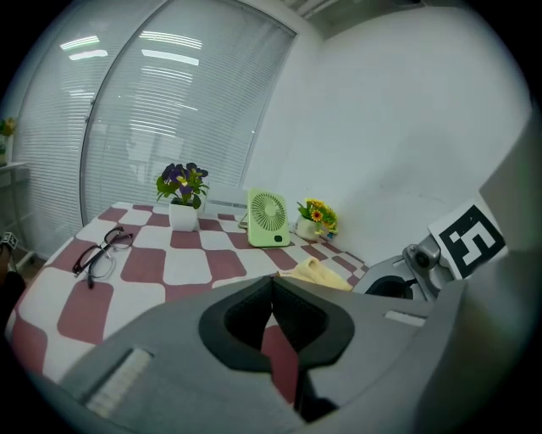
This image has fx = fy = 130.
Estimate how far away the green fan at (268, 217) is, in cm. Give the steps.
Real size ~ 16.2 cm
Endpoints: (268, 191), (268, 247)
Apparent size = 247 - 191 = 56 px
Depth = focal length * real size / apparent size = 130 * 16.2 / 56 = 37.6 cm
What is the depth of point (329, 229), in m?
0.478
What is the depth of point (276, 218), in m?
0.364
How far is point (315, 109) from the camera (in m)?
0.696
